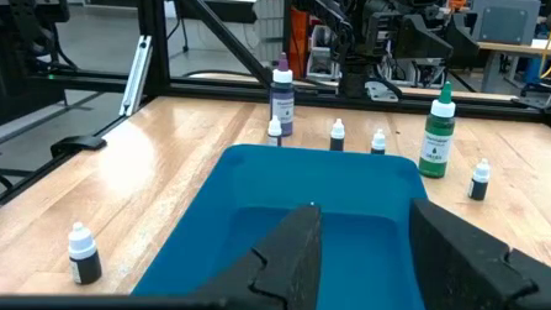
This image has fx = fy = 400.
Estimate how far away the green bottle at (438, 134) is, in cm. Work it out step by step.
True size ≈ 12.2 cm
Endpoints: (430, 177), (448, 82)
Apparent size = √((448 − 430)² + (177 − 82)²) = 97 px
Depth = focal length × true size ÷ apparent size = 400 × 12.2 ÷ 97 = 50.3 cm
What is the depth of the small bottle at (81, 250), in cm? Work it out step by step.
True size ≈ 4.8 cm
Endpoints: (76, 222), (88, 283)
Apparent size = √((88 − 76)² + (283 − 222)²) = 62 px
Depth = focal length × true size ÷ apparent size = 400 × 4.8 ÷ 62 = 31.0 cm
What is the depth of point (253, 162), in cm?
40.1
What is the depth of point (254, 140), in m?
0.590
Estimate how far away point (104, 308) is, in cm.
3.5
